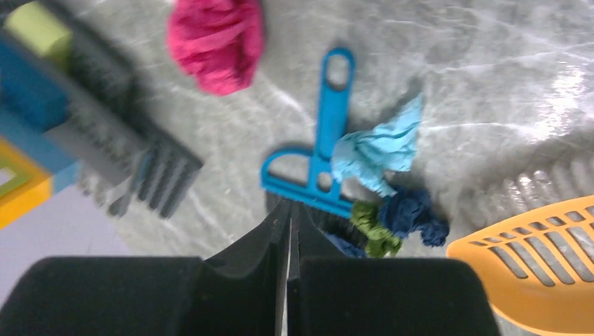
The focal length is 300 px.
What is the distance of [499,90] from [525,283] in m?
0.150

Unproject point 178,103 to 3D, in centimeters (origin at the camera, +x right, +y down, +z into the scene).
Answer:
(-10.1, -5.1, 24.7)

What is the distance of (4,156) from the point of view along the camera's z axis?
0.652 feet

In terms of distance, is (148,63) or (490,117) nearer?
(490,117)

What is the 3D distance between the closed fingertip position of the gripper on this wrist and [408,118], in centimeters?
7.8

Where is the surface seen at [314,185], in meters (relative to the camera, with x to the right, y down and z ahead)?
(0.009, 0.014, 0.235)

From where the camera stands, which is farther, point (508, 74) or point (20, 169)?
point (20, 169)

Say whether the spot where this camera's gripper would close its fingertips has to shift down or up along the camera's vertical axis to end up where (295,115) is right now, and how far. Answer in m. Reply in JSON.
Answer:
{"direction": "up", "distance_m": 0.053}

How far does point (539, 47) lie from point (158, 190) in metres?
0.336

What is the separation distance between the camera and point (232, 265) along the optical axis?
0.221 ft

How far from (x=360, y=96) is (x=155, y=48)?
15.5cm

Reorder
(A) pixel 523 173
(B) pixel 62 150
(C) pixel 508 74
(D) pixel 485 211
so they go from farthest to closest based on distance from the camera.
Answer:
(B) pixel 62 150 > (D) pixel 485 211 > (A) pixel 523 173 > (C) pixel 508 74

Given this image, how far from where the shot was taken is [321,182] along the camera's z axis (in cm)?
23.5

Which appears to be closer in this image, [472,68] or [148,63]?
[472,68]

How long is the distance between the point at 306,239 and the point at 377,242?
6.06 inches

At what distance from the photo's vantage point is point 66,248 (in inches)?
17.19

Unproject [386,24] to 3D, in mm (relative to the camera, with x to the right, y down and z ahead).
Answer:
(42, -71, 151)

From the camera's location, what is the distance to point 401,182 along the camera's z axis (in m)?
0.206

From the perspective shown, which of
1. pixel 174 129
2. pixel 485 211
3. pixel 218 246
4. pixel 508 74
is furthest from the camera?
pixel 218 246

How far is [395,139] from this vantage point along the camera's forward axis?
170mm

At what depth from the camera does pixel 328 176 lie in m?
0.229

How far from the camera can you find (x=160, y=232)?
16.68 inches

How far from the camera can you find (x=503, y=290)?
0.685 feet

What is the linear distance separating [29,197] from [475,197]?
0.963ft

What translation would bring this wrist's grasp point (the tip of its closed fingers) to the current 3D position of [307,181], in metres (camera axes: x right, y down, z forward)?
(0.009, -0.007, 0.092)

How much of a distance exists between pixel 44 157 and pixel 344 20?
0.222m

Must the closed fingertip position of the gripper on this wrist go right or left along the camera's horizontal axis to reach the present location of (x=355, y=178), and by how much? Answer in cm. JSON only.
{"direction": "right", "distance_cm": 4.4}
